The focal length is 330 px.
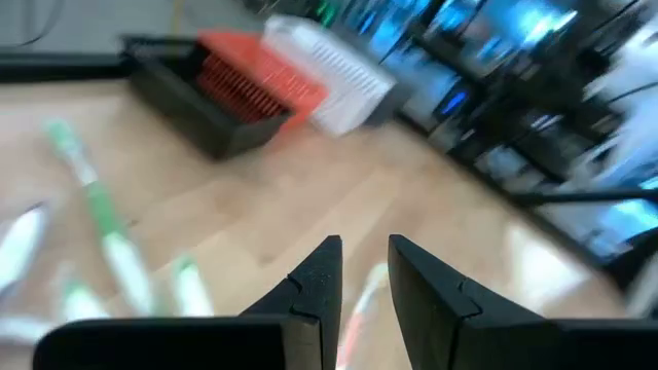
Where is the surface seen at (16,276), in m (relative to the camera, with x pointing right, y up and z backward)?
(-0.166, -0.047, -0.174)

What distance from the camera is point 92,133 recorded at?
27.7 centimetres

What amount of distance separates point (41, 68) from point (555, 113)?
61.8cm

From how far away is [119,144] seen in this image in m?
0.28

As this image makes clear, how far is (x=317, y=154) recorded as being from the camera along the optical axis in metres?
0.44

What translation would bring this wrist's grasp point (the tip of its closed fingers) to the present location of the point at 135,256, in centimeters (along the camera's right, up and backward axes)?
(-14.0, -2.6, -10.8)

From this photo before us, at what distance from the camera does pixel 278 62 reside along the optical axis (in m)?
0.48

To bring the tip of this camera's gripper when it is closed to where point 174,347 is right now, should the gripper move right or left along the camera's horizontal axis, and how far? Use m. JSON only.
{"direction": "left", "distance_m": 0.027}

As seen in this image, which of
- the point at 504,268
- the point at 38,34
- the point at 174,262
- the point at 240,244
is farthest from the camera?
the point at 38,34

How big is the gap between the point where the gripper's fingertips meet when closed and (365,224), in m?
0.27

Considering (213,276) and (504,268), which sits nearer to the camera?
(213,276)

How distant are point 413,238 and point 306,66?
276mm

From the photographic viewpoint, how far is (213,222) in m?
0.27

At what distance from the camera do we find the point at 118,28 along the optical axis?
2159mm

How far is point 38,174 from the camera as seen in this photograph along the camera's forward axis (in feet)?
0.74

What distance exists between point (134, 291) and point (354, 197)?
256 mm

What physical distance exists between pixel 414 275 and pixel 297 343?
0.05 metres

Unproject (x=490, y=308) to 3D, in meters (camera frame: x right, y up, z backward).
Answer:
(0.029, -0.022, -0.061)

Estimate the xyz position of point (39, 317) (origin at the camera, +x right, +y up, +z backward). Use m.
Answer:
(-0.151, -0.066, -0.170)

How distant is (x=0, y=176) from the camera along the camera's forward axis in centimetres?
21.4

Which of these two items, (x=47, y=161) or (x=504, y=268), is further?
(x=504, y=268)

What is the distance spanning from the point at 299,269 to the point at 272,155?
0.32 meters

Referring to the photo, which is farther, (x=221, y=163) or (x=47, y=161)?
(x=221, y=163)

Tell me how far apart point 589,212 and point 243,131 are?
2.454ft

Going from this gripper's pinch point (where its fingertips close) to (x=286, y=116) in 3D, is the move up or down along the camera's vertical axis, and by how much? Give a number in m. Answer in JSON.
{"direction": "up", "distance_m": 0.096}

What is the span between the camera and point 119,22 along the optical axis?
87.65 inches

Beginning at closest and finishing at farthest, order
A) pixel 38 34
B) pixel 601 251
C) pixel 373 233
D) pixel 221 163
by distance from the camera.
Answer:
pixel 221 163 < pixel 373 233 < pixel 601 251 < pixel 38 34
